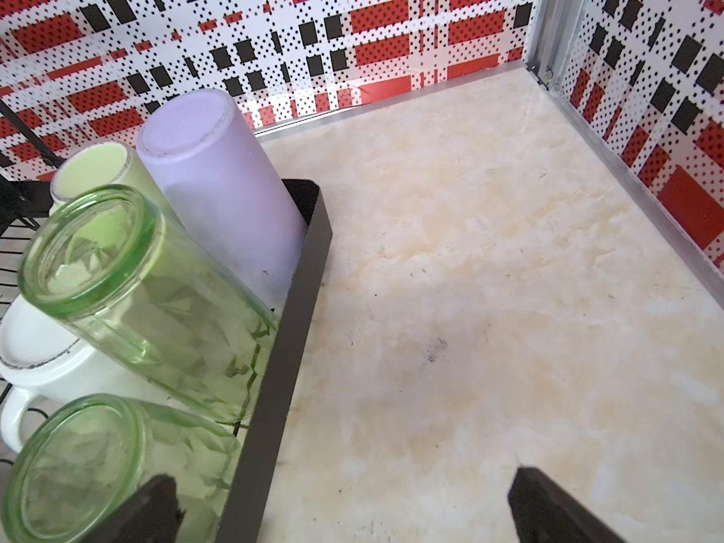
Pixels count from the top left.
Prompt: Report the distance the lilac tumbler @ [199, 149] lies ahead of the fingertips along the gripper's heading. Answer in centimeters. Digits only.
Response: 13.9

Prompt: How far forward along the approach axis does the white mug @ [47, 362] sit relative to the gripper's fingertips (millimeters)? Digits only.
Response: 101

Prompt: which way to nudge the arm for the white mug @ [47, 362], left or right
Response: left

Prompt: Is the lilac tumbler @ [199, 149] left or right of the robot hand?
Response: left

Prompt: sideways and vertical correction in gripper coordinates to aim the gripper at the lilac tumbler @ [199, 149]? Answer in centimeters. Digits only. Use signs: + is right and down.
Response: -7.9, -7.4

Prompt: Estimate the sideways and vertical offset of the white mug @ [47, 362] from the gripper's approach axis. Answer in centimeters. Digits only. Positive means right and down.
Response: -17.2, 3.0

